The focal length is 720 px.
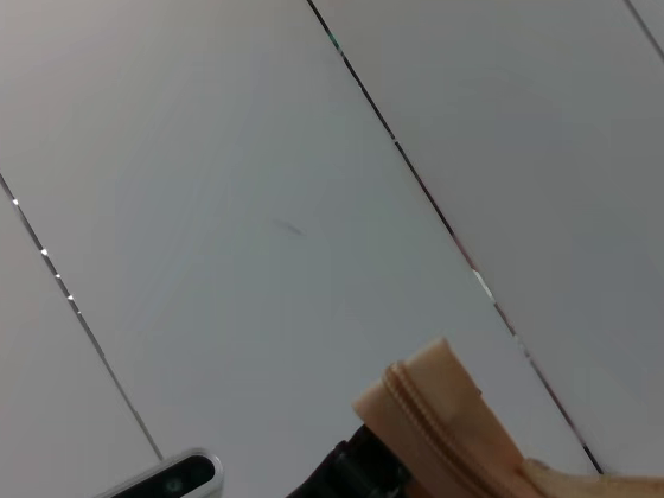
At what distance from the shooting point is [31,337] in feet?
2.415

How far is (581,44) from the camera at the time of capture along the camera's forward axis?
668mm

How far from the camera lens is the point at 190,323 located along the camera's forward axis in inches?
30.09

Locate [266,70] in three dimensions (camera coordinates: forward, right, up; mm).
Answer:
(809, -74, 201)

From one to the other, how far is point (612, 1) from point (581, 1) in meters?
0.027

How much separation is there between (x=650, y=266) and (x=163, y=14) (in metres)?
0.577

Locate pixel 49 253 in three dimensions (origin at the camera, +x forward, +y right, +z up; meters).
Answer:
(0.749, -0.289, -0.004)

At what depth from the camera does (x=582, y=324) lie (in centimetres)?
76.6

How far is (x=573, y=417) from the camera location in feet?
2.664

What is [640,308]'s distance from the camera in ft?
2.368

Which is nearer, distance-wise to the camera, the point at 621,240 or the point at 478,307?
the point at 621,240

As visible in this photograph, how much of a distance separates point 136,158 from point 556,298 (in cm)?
47.5

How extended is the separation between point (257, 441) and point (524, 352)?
0.316 metres

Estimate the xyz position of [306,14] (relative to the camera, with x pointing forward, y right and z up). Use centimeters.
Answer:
(82.3, -2.9, 26.8)

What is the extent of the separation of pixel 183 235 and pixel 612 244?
444mm

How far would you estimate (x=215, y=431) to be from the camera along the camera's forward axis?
754 mm

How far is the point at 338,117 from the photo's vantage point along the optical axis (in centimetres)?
81.6

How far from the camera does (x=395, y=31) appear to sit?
0.772 meters

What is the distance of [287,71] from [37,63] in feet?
0.862
